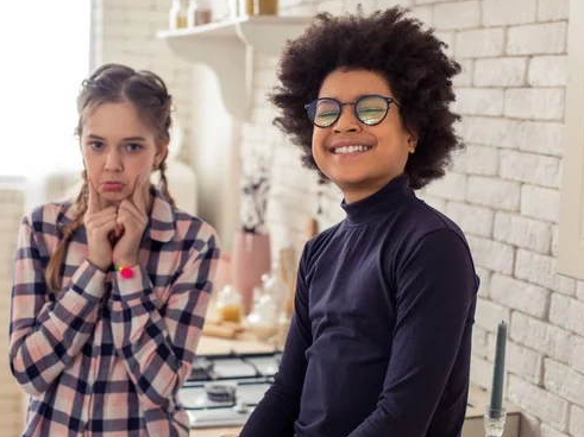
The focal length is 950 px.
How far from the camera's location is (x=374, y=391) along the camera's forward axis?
1438 millimetres

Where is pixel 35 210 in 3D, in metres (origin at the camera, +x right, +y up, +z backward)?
(-0.57, 0.02, -2.09)

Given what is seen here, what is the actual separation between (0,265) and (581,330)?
126 inches

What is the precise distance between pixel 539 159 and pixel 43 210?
1081 mm

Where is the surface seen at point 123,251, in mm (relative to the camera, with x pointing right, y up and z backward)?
(-358, -69, -2008)

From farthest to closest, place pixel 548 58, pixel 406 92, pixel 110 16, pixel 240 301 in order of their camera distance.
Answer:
pixel 110 16 > pixel 240 301 > pixel 548 58 > pixel 406 92

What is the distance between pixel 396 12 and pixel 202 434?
1.19m

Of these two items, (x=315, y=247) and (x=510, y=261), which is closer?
(x=315, y=247)

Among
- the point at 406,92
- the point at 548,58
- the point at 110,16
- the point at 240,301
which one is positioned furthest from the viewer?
the point at 110,16

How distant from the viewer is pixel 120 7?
4.48 metres

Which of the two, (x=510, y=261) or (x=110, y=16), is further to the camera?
(x=110, y=16)

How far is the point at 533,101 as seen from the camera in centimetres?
204

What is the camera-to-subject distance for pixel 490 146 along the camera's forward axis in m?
2.22

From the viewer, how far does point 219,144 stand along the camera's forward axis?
4164 millimetres

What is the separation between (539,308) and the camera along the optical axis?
2050 mm

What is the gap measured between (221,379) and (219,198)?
5.08 feet

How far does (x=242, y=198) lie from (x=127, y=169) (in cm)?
190

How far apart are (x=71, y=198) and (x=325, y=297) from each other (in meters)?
0.85

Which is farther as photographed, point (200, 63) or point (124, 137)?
point (200, 63)

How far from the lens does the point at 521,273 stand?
2.11 metres

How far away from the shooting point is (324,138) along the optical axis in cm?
154

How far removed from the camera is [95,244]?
2.00 metres

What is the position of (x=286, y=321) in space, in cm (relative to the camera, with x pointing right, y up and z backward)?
(-2, -34, -310)
